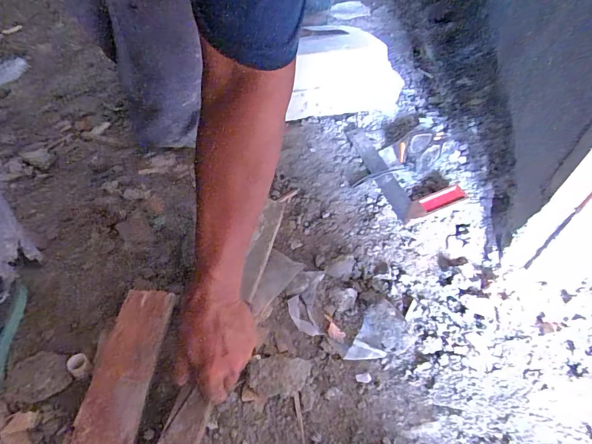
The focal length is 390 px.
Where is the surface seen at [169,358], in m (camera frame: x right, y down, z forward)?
(-0.168, 0.181, 0.521)

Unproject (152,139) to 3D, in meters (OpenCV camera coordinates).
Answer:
(-0.313, -0.179, 0.856)

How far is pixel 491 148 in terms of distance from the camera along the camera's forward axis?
0.80m

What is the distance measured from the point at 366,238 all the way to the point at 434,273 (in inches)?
4.94

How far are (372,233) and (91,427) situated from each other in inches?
19.40

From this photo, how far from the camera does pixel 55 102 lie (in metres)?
0.95

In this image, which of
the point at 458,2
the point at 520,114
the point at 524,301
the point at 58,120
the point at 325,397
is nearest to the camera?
the point at 325,397

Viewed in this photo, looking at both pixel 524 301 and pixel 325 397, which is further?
pixel 524 301

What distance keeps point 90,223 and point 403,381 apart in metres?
0.58

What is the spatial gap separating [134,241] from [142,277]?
0.265 ft

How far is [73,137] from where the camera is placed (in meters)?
0.88

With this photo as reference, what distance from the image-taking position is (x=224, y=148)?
0.37 meters

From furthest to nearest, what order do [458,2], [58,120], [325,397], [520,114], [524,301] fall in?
[458,2], [58,120], [520,114], [524,301], [325,397]

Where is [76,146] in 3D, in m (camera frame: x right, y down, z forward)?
(-0.482, -0.165, 0.862)

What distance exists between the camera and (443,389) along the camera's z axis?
0.52 meters

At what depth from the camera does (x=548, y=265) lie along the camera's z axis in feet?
1.98

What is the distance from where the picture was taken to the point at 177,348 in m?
0.53

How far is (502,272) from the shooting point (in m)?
0.62

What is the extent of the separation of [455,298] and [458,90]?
684 mm

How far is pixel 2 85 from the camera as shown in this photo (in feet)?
3.38

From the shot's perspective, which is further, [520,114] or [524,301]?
[520,114]

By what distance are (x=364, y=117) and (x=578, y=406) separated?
2.215ft

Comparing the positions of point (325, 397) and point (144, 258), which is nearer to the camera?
point (325, 397)
